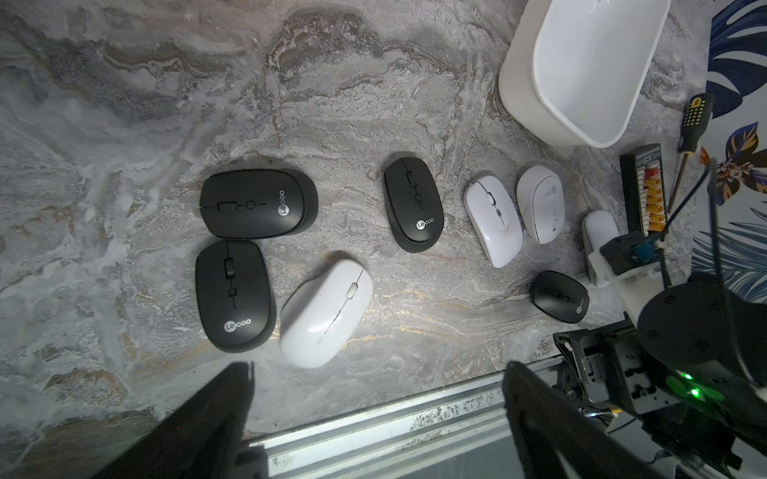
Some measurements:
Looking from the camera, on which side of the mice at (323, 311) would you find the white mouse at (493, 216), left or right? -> right
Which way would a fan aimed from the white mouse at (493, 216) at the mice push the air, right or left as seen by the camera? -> left
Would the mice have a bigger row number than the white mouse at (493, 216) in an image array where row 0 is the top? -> yes
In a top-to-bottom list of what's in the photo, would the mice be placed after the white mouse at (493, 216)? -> yes
